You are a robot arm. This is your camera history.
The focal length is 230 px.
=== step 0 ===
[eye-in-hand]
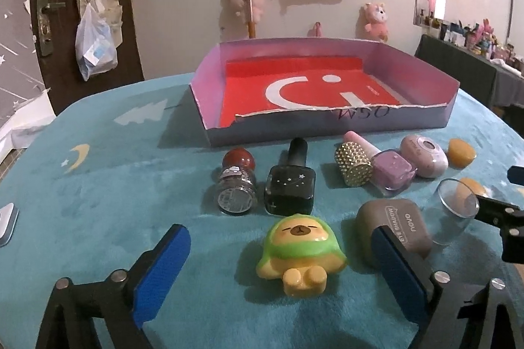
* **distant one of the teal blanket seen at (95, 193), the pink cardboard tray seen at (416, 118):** the pink cardboard tray
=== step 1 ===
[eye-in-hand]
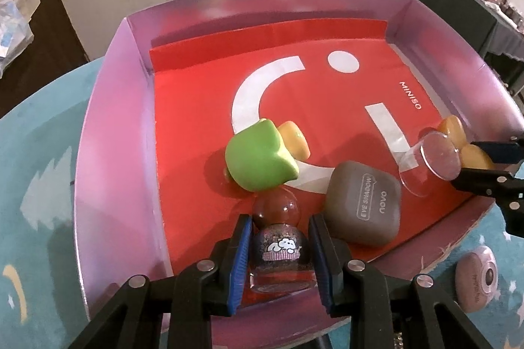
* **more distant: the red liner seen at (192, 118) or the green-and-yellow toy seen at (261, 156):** the red liner
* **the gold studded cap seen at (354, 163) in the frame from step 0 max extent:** 38 mm
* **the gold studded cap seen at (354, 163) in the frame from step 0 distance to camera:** 171 mm
